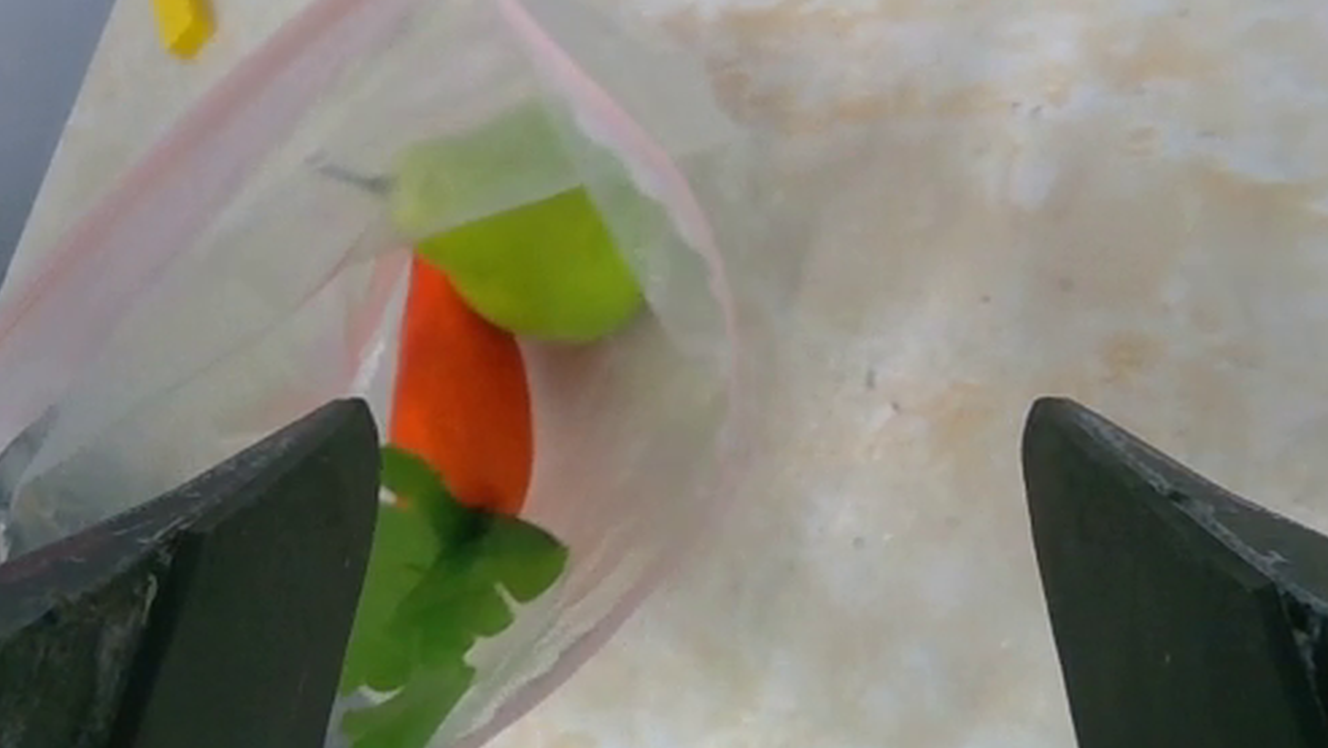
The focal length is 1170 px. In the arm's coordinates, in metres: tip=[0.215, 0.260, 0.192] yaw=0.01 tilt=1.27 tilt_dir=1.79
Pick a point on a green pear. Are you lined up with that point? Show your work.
Green pear: at (527, 260)
Where the gripper would land if it went straight down: (1104, 544)
Gap right in the image: about -0.135 m
Gap up in the image: about 0.079 m
Image right, in the arm's axes = (cos(yaw), sin(yaw)) = (cos(0.01), sin(0.01)) = (1.000, 0.010)
Image up, in the arm's axes = (-sin(yaw), cos(yaw)) = (-0.010, 1.000)
Move = gap right * image right + gap up * image up = -0.135 * (1.000, 0.010) + 0.079 * (-0.010, 1.000) = (-0.136, 0.078) m
Target = tip + move = (0.215, 0.260) + (-0.136, 0.078) = (0.079, 0.338) m
Length of the move = sqrt((-0.136)^2 + 0.078^2) = 0.157 m
Lined up (within 0.02 m)? 0.157 >= 0.02, so no
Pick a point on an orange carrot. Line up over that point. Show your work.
Orange carrot: at (465, 395)
Where the gripper would land if it went straight down: (1104, 544)
Gap right in the image: about -0.162 m
Gap up in the image: about 0.045 m
Image right, in the arm's axes = (cos(yaw), sin(yaw)) = (cos(0.01), sin(0.01)) = (1.000, 0.010)
Image up, in the arm's axes = (-sin(yaw), cos(yaw)) = (-0.010, 1.000)
Move = gap right * image right + gap up * image up = -0.162 * (1.000, 0.010) + 0.045 * (-0.010, 1.000) = (-0.162, 0.043) m
Target = tip + move = (0.215, 0.260) + (-0.162, 0.043) = (0.053, 0.303) m
Length of the move = sqrt((-0.162)^2 + 0.043^2) = 0.168 m
Lined up before moving (within 0.02 m)? 0.168 >= 0.02, so no
